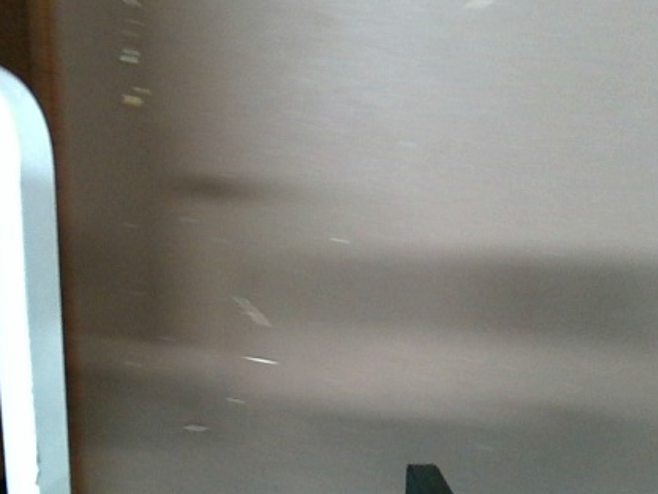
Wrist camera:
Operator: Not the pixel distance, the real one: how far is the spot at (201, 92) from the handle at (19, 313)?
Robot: 0.156 meters
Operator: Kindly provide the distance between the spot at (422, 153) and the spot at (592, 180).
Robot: 0.062 meters
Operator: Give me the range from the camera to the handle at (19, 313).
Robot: 0.114 meters
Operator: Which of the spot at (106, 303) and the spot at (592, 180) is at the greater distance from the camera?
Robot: The spot at (106, 303)
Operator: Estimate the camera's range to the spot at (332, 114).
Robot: 0.244 meters
